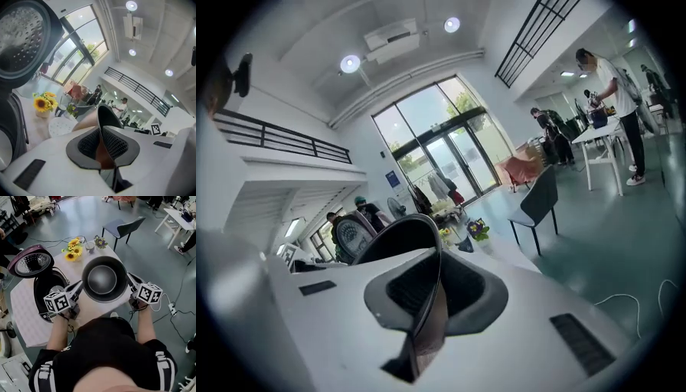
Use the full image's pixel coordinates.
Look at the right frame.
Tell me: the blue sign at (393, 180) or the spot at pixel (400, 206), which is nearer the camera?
The spot at pixel (400, 206).
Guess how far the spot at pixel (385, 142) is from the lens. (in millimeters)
3444 millimeters.
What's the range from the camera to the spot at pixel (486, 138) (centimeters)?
361.5 centimeters.
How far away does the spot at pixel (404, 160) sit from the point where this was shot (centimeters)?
354.3 centimeters.
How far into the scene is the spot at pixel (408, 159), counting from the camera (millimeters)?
3551 millimeters.
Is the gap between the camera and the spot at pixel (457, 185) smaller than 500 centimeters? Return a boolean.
True
